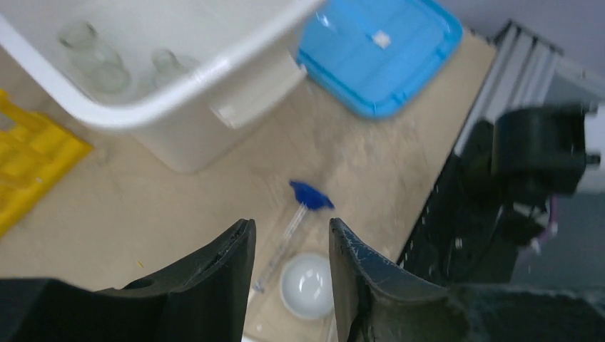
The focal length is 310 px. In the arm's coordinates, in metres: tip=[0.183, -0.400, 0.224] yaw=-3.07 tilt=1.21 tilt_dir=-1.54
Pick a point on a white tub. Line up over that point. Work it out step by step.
White tub: at (198, 131)
Spot straight below the gripper: (278, 261)
Offset right in the image: about -0.080 m
Offset up in the image: about 0.106 m
Image right, in the arm's axes = (cos(yaw), sin(yaw)) = (cos(-3.07), sin(-3.07)) = (-0.997, -0.072)
Image up, in the arm's axes = (-sin(yaw), cos(yaw)) = (0.072, -0.997)
Move = offset right * image right + offset up * image up = -0.080 * (-0.997, -0.072) + 0.106 * (0.072, -0.997) = (0.087, -0.100) m
Goal = tip + move = (0.183, -0.400) + (0.087, -0.100) = (0.270, -0.500) m
Distance to move = sqrt(0.087^2 + (-0.100)^2) = 0.133 m
Lined up already (within 0.02 m)? 0.133 >= 0.02, so no
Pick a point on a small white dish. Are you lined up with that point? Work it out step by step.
Small white dish: at (305, 279)
Spot straight below the gripper: (278, 261)
Offset right in the image: about 0.030 m
Offset up in the image: about -0.019 m
Image right, in the arm's axes = (cos(yaw), sin(yaw)) = (cos(-3.07), sin(-3.07)) = (-0.997, -0.072)
Image up, in the arm's axes = (-sin(yaw), cos(yaw)) = (0.072, -0.997)
Move = offset right * image right + offset up * image up = 0.030 * (-0.997, -0.072) + (-0.019) * (0.072, -0.997) = (-0.031, 0.017) m
Goal = tip + move = (0.183, -0.400) + (-0.031, 0.017) = (0.152, -0.383) m
Distance to move = sqrt((-0.031)^2 + 0.017^2) = 0.035 m
Lined up (within 0.02 m)? 0.035 >= 0.02, so no
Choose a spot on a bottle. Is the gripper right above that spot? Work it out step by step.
Bottle: at (95, 57)
Spot straight below the gripper: (278, 261)
Offset right in the image: about -0.202 m
Offset up in the image: about 0.198 m
Image right, in the arm's axes = (cos(yaw), sin(yaw)) = (cos(-3.07), sin(-3.07)) = (-0.997, -0.072)
Image up, in the arm's axes = (-sin(yaw), cos(yaw)) = (0.072, -0.997)
Move = offset right * image right + offset up * image up = -0.202 * (-0.997, -0.072) + 0.198 * (0.072, -0.997) = (0.216, -0.183) m
Goal = tip + move = (0.183, -0.400) + (0.216, -0.183) = (0.399, -0.583) m
Distance to move = sqrt(0.216^2 + (-0.183)^2) = 0.283 m
Lined up (within 0.02 m)? 0.283 >= 0.02, so no
